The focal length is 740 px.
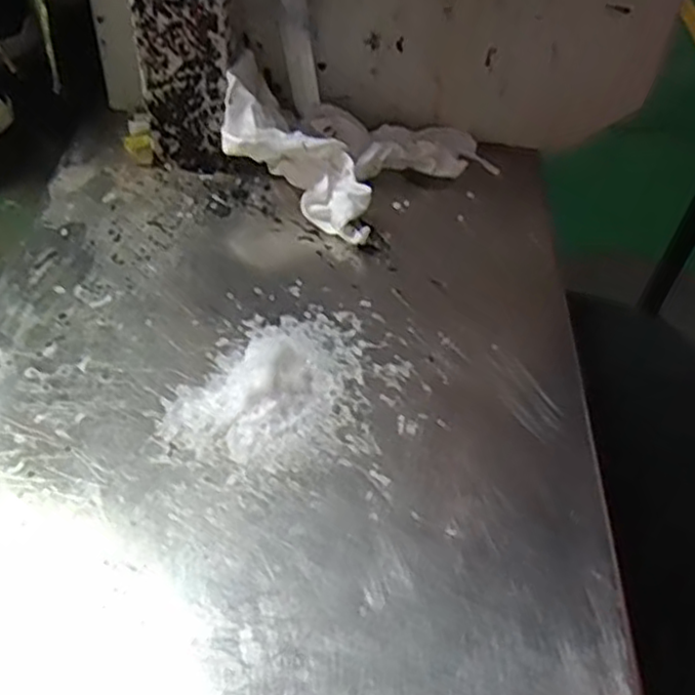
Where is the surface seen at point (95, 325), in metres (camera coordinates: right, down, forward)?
(-0.099, -0.009, 0.290)

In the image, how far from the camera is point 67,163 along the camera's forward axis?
35.7 cm

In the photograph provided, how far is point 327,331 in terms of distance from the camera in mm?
295

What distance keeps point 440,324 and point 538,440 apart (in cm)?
6.5

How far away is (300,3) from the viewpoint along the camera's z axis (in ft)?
1.06

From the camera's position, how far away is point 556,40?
34.7 centimetres

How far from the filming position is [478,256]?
13.09 inches

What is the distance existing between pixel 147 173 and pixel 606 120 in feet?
0.76

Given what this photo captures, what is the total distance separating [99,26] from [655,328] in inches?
12.73

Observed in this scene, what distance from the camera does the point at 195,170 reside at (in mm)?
357

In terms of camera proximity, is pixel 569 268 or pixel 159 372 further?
pixel 569 268

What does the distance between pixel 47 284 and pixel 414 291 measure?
152 millimetres

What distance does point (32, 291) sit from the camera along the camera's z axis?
0.30 meters

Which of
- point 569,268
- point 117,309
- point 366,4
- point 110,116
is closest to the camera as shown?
point 117,309

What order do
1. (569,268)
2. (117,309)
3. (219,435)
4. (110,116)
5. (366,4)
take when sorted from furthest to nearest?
(569,268) > (110,116) > (366,4) > (117,309) > (219,435)

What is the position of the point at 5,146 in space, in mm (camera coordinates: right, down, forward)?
(-185, -109, 401)

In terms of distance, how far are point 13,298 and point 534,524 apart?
0.22 m

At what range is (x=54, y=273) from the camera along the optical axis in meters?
0.31

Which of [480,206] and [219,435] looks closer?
[219,435]

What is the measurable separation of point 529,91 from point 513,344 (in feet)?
0.47

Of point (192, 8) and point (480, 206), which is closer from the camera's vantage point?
point (192, 8)

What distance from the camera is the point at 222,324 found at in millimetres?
294

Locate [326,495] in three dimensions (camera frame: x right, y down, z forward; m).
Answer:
(-0.007, 0.050, 0.247)
